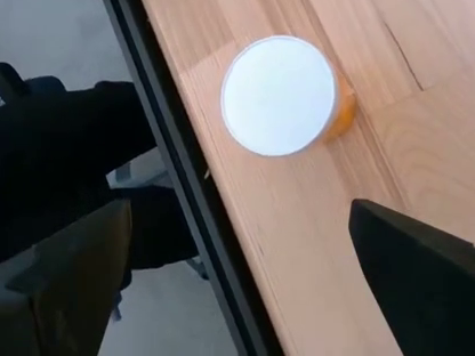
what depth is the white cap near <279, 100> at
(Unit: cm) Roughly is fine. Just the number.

14

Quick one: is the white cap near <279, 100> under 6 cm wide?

yes

